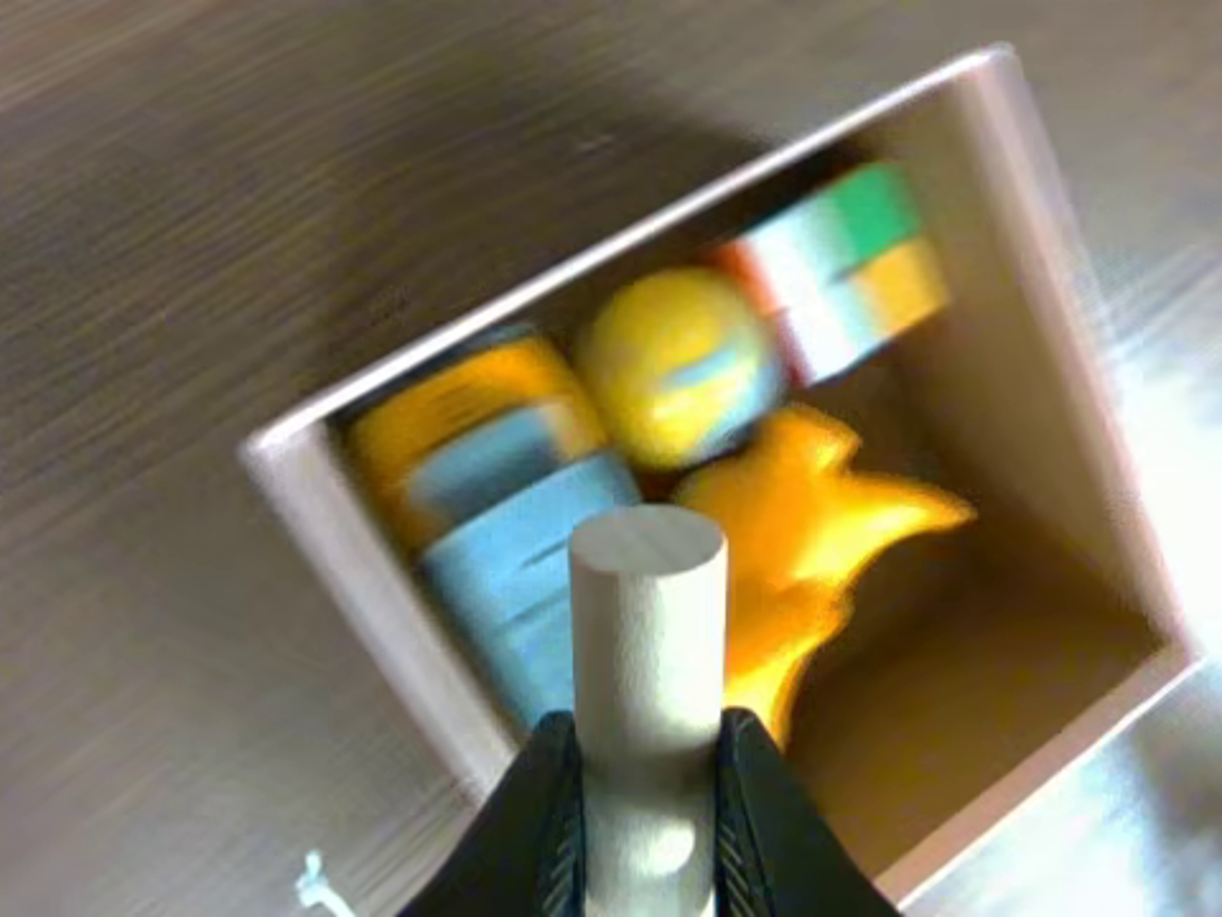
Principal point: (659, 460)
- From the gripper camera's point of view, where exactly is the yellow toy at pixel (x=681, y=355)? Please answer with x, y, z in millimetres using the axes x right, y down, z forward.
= (6, -29, 231)
